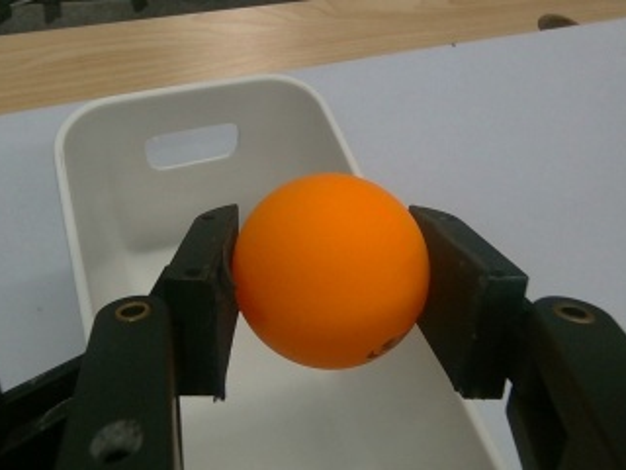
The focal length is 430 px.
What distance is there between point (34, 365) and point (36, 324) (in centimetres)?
2.1

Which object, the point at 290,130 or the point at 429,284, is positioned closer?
the point at 429,284

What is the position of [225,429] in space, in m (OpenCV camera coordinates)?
(-0.041, 0.091, 0.195)

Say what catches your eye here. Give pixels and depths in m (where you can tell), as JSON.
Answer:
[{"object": "orange ball", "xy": [331, 271], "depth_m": 0.082}, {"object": "white bin", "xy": [92, 210]}]

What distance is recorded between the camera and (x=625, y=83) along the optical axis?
369mm

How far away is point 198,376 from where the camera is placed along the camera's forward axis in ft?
0.26

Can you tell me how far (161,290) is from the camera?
0.247 ft

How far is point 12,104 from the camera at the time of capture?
278 millimetres

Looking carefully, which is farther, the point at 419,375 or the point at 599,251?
the point at 599,251

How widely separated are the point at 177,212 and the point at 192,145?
7.5 cm

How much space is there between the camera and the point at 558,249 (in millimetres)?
277

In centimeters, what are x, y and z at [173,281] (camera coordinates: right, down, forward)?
(-2.5, 0.8, 7.4)

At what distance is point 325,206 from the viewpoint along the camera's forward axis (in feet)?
0.29

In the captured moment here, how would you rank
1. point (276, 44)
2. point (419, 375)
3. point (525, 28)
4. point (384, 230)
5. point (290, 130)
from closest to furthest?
1. point (384, 230)
2. point (419, 375)
3. point (290, 130)
4. point (276, 44)
5. point (525, 28)

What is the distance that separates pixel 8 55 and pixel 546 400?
0.38 metres

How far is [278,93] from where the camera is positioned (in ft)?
0.56

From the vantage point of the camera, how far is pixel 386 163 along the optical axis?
0.29 m

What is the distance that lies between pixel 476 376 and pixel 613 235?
0.27 meters
